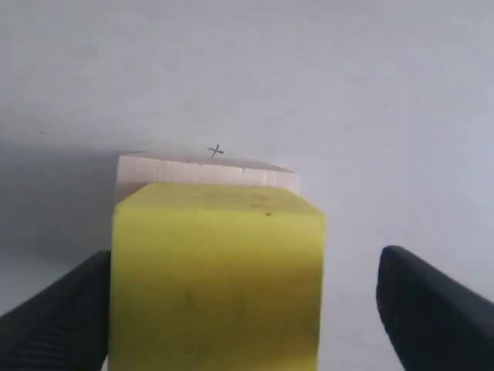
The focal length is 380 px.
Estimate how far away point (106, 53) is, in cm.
23.2
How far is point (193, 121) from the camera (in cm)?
23.9
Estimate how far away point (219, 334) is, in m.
0.10
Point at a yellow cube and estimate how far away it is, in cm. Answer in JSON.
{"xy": [217, 264], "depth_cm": 10.4}
